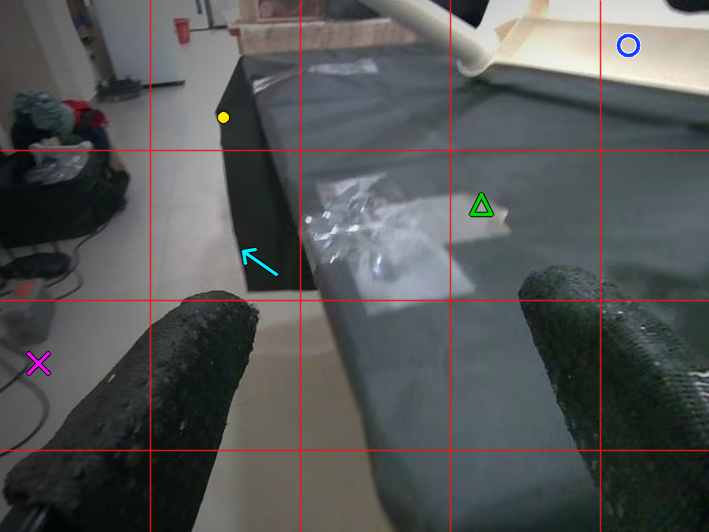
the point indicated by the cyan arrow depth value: 41.3 in
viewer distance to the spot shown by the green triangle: 11.7 in
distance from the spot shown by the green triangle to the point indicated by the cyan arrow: 32.7 in
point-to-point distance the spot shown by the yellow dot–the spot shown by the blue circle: 25.7 in
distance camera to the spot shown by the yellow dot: 33.0 in
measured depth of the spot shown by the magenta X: 45.3 in
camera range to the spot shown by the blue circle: 17.5 in
